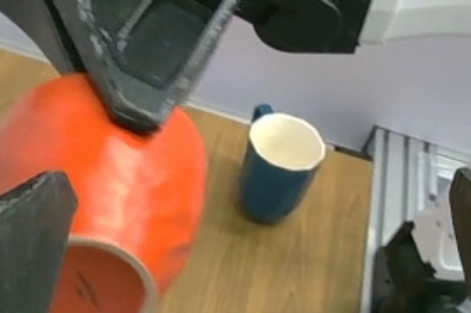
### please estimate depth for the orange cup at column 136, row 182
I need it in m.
0.173

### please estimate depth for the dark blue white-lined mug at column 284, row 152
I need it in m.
0.739

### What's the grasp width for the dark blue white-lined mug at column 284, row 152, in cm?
7.8

